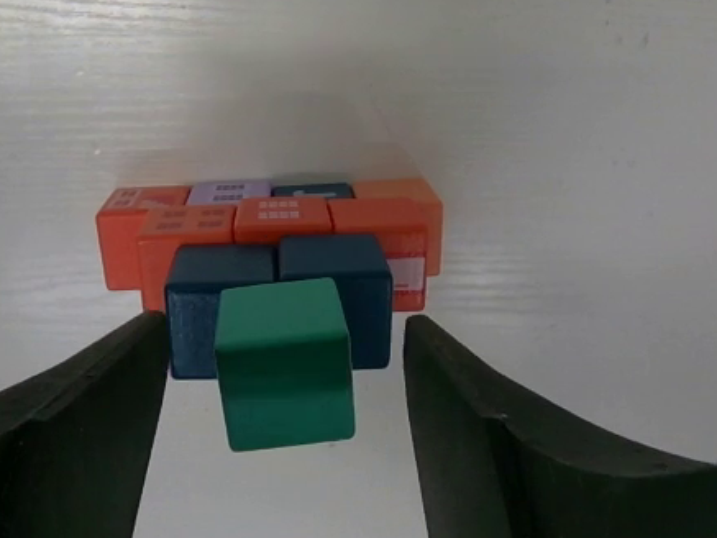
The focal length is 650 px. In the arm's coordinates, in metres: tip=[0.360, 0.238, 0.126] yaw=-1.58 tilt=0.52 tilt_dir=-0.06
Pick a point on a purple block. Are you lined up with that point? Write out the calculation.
Purple block: pixel (230, 192)
Going straight down, the gripper lands at: (283, 328)
Gap right in the image ≈ -0.021 m
Gap up in the image ≈ 0.007 m
Image right, in the arm's axes = (cos(yaw), sin(yaw)) = (cos(-1.58), sin(-1.58)) = (-0.009, -1.000)
Image up, in the arm's axes = (-sin(yaw), cos(yaw)) = (1.000, -0.009)
Move = gap right × image right + gap up × image up = -0.021 × (-0.009, -1.000) + 0.007 × (1.000, -0.009) = (0.007, 0.021) m
Target = tip + move = (0.360, 0.238) + (0.007, 0.021) = (0.367, 0.259) m
Length of the move = √(0.007² + 0.021²) = 0.022 m
Lined up (within 0.02 m)? 0.022 ≥ 0.02, so no
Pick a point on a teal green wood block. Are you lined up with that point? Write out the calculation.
Teal green wood block: pixel (284, 361)
Going straight down, the gripper lands at: (283, 328)
Gap right in the image ≈ 0.000 m
Gap up in the image ≈ -0.002 m
Image right, in the arm's axes = (cos(yaw), sin(yaw)) = (cos(-1.58), sin(-1.58)) = (-0.009, -1.000)
Image up, in the arm's axes = (-sin(yaw), cos(yaw)) = (1.000, -0.009)
Move = gap right × image right + gap up × image up = 0.000 × (-0.009, -1.000) + (-0.002) × (1.000, -0.009) = (-0.002, 0.000) m
Target = tip + move = (0.360, 0.238) + (-0.002, 0.000) = (0.358, 0.238) m
Length of the move = √((-0.002)² + 0.000²) = 0.002 m
Lined up (within 0.02 m)? 0.002 < 0.02, so yes
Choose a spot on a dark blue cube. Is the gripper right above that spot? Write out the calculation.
Dark blue cube: pixel (350, 259)
Going straight down, the gripper lands at: (283, 328)
Gap right in the image ≈ 0.017 m
Gap up in the image ≈ 0.005 m
Image right, in the arm's axes = (cos(yaw), sin(yaw)) = (cos(-1.58), sin(-1.58)) = (-0.009, -1.000)
Image up, in the arm's axes = (-sin(yaw), cos(yaw)) = (1.000, -0.009)
Move = gap right × image right + gap up × image up = 0.017 × (-0.009, -1.000) + 0.005 × (1.000, -0.009) = (0.005, -0.017) m
Target = tip + move = (0.360, 0.238) + (0.005, -0.017) = (0.365, 0.221) m
Length of the move = √(0.005² + (-0.017)²) = 0.018 m
Lined up (within 0.02 m)? 0.018 < 0.02, so yes
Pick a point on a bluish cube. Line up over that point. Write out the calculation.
Bluish cube: pixel (343, 189)
Going straight down, the gripper lands at: (283, 328)
Gap right in the image ≈ 0.020 m
Gap up in the image ≈ 0.006 m
Image right, in the arm's axes = (cos(yaw), sin(yaw)) = (cos(-1.58), sin(-1.58)) = (-0.009, -1.000)
Image up, in the arm's axes = (-sin(yaw), cos(yaw)) = (1.000, -0.009)
Move = gap right × image right + gap up × image up = 0.020 × (-0.009, -1.000) + 0.006 × (1.000, -0.009) = (0.006, -0.020) m
Target = tip + move = (0.360, 0.238) + (0.006, -0.020) = (0.366, 0.218) m
Length of the move = √(0.006² + (-0.020)²) = 0.021 m
Lined up to begin with (within 0.02 m)? 0.021 ≥ 0.02, so no
